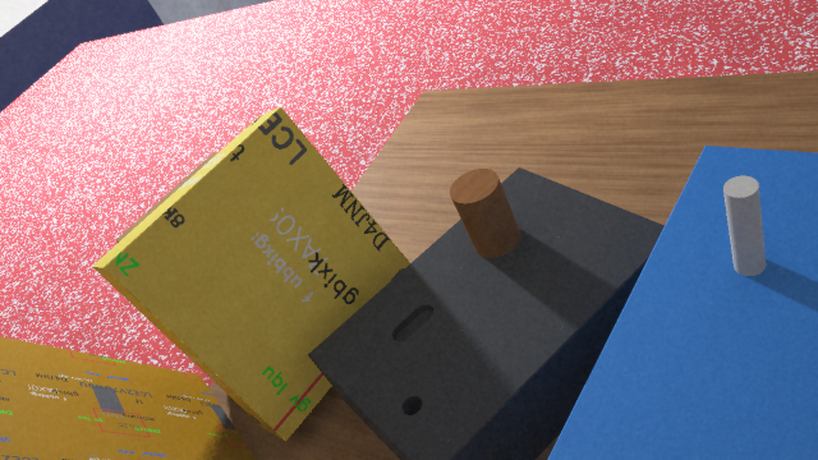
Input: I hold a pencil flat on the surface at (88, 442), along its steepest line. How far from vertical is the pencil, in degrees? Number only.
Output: 29
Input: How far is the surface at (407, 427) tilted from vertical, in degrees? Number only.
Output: 90
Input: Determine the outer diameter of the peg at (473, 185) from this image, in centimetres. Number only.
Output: 2
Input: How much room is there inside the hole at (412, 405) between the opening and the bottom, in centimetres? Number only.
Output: 1
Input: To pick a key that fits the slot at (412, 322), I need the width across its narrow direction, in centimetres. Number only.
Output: 1
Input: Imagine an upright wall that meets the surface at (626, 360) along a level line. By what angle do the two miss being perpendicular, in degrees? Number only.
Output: 0
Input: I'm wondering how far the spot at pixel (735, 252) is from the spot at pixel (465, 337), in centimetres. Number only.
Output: 11
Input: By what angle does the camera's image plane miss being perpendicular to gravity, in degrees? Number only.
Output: 52
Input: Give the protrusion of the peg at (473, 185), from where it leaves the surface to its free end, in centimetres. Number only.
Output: 3
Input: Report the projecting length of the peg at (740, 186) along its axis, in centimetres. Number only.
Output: 3
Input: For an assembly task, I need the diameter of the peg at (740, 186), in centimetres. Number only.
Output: 1
